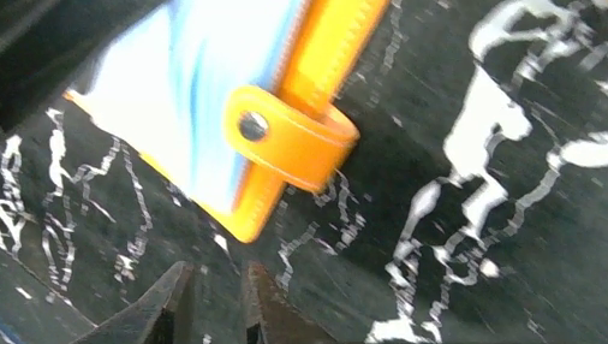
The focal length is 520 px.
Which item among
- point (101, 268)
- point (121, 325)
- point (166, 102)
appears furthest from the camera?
point (101, 268)

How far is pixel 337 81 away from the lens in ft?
0.53

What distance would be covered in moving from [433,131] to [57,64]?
0.368ft

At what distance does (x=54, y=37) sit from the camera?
14.7cm

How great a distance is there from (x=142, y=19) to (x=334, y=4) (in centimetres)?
6.5

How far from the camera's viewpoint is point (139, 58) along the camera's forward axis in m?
0.18

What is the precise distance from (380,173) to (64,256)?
0.18 meters

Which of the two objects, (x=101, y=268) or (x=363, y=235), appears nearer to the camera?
(x=363, y=235)

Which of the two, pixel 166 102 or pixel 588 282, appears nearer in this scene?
pixel 588 282

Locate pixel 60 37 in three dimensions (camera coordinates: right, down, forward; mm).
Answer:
(-72, -40, 149)

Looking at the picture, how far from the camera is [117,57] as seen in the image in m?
0.19

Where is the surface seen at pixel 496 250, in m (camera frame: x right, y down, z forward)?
(0.055, 0.023, 0.156)

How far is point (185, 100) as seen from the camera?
6.97 inches

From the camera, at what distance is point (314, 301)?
0.19 m

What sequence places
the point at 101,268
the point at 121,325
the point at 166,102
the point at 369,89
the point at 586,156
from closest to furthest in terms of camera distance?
the point at 121,325
the point at 586,156
the point at 369,89
the point at 166,102
the point at 101,268

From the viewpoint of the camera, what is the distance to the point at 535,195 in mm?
148

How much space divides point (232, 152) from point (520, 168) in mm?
86

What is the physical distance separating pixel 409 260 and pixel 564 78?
6.7 cm

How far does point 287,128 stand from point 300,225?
0.04 m

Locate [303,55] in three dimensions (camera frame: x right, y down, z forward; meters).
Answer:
(-0.001, -0.034, 0.160)

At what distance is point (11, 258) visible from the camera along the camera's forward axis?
28.6cm

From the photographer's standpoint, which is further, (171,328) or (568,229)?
(568,229)

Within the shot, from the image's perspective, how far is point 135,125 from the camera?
0.19 metres
